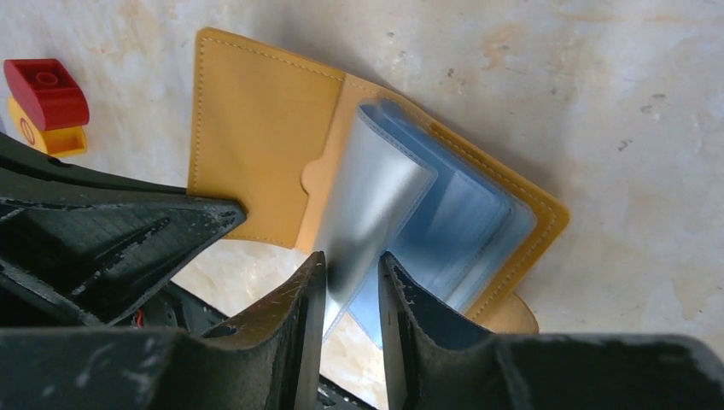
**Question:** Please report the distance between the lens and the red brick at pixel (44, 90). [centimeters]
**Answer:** 28.6 cm

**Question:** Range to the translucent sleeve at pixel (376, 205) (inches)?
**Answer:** 5.2 in

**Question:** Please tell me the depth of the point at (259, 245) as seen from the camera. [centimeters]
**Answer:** 23.8 cm

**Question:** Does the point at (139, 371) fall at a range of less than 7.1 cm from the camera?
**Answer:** Yes

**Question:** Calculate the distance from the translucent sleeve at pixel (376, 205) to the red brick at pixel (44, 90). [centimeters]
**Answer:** 31.1 cm

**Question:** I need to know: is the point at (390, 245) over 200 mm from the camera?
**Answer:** No

